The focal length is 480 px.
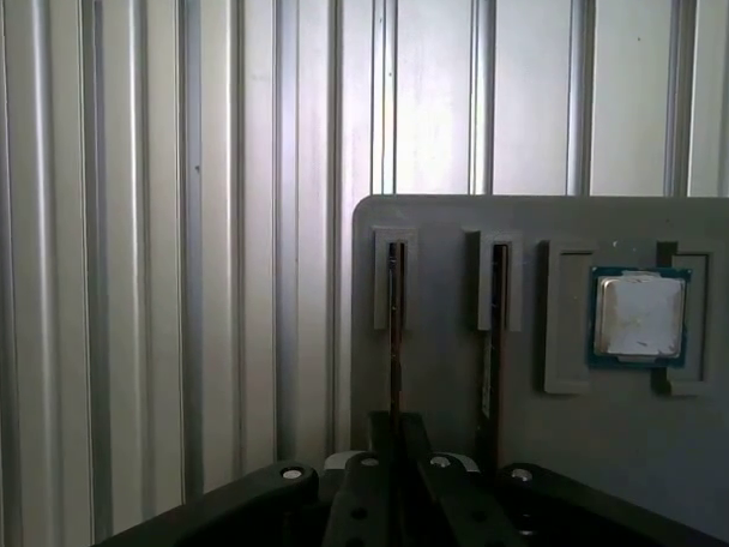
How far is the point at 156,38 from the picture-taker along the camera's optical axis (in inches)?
7.56

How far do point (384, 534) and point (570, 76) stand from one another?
182 mm

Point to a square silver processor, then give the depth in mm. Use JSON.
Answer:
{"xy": [638, 316], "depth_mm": 174}

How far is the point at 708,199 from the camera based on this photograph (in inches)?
7.23

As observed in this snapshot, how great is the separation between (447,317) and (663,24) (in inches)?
5.67

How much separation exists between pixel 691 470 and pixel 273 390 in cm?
17.1

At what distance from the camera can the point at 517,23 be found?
189 mm

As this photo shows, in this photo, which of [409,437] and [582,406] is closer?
[409,437]

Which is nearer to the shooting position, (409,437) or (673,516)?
(409,437)

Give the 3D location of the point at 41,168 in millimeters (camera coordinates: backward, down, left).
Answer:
(-194, -44, 134)

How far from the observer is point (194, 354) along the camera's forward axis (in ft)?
0.646

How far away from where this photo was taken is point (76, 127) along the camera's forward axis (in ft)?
0.635

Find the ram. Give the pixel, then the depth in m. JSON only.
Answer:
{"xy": [395, 336], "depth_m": 0.183}

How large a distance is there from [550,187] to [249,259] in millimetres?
125

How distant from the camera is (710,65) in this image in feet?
0.617

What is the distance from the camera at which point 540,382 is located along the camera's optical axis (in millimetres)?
186

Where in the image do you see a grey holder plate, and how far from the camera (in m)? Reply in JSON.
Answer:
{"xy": [444, 385], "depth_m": 0.188}

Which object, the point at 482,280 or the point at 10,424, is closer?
the point at 482,280

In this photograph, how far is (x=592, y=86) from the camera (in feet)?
0.619

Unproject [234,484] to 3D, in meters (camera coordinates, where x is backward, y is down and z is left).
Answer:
(-0.101, 0.045, 0.028)
